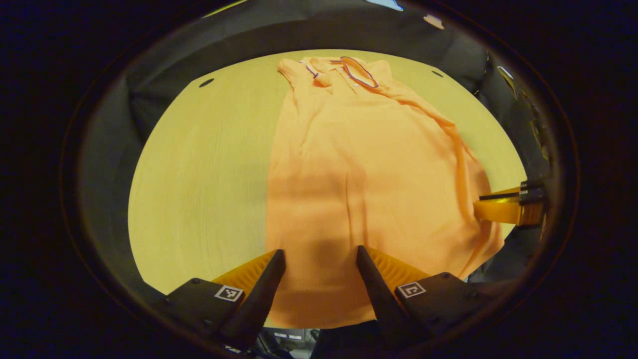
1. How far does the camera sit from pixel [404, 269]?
9.0 centimeters
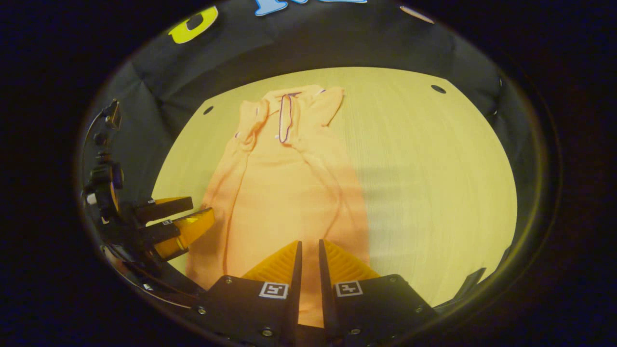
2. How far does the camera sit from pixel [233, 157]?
27.0 centimeters
